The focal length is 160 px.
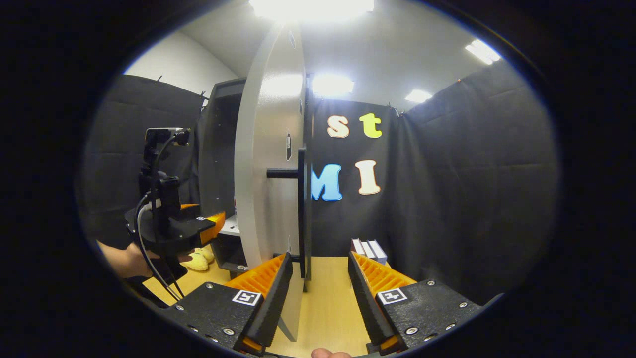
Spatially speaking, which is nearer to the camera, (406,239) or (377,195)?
(406,239)

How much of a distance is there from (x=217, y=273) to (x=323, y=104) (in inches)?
59.93

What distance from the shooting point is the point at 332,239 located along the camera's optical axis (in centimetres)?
104.6

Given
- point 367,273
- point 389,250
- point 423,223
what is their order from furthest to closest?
1. point 389,250
2. point 423,223
3. point 367,273

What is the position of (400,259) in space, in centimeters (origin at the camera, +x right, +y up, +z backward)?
(56.6, -60.4, -87.6)

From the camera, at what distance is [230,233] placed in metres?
0.454

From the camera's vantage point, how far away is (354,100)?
4.153 feet

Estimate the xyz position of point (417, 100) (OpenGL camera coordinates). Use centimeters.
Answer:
(109.8, 103.8, -129.0)

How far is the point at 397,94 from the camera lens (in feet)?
4.212

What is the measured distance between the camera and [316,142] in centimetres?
116.3

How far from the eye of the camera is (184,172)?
2.498 feet

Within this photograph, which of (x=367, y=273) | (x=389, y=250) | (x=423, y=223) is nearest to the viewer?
(x=367, y=273)

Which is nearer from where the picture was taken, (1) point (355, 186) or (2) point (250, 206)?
(2) point (250, 206)

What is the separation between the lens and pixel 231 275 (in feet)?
1.552

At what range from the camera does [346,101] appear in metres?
1.218

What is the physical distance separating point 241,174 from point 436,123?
1114 millimetres

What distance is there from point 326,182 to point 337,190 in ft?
0.337

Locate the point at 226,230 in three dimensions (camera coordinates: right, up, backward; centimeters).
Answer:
(-32.3, -18.8, -45.8)

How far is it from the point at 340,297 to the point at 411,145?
1.137 meters

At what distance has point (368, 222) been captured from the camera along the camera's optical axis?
107.0cm

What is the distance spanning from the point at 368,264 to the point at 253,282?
9.2 cm

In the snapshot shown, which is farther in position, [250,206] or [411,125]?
[411,125]

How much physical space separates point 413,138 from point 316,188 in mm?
823
